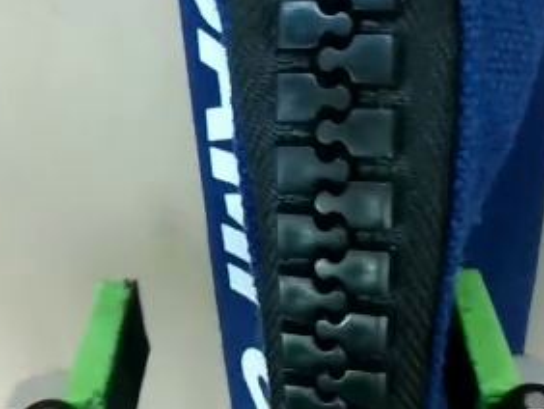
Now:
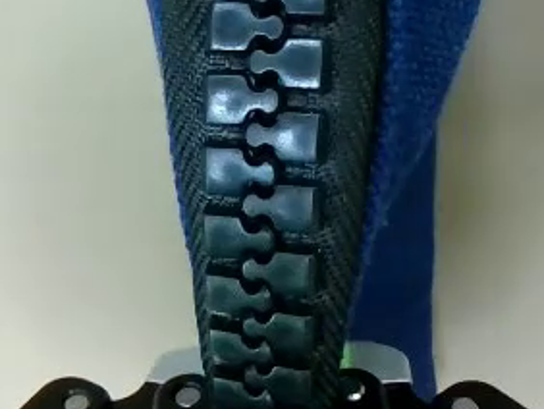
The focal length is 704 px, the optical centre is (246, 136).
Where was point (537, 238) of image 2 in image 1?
hidden
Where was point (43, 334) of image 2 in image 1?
out of view
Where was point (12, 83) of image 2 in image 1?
out of view
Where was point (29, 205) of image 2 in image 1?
out of view
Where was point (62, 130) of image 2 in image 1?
out of view
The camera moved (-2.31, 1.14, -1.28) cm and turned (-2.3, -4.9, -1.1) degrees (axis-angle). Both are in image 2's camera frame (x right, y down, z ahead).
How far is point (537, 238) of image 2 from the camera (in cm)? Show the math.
Match in image 1: hidden, so can't triangulate
Depth ≈ 19.8 cm
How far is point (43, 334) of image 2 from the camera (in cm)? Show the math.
Match in image 1: out of view, so can't triangulate
Depth ≈ 26.2 cm
